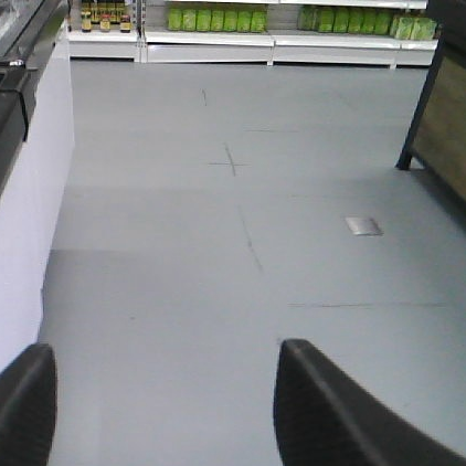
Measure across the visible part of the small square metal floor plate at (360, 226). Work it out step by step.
Physical size ≈ 11.9 cm
Opposite edges: (348, 226), (378, 226)
Size in the image = 378 - 348 = 30 px
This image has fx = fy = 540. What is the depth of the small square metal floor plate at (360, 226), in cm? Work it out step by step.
Distance = focal length · physical size / size in the image = 540 · 11.9 / 30 = 214.2 cm
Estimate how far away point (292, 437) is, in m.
0.113
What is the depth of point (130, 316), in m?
1.637
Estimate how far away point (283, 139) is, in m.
2.802
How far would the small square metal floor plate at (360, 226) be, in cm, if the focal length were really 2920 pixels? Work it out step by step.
Distance = focal length · physical size / size in the image = 2920 · 11.9 / 30 = 1158.3 cm
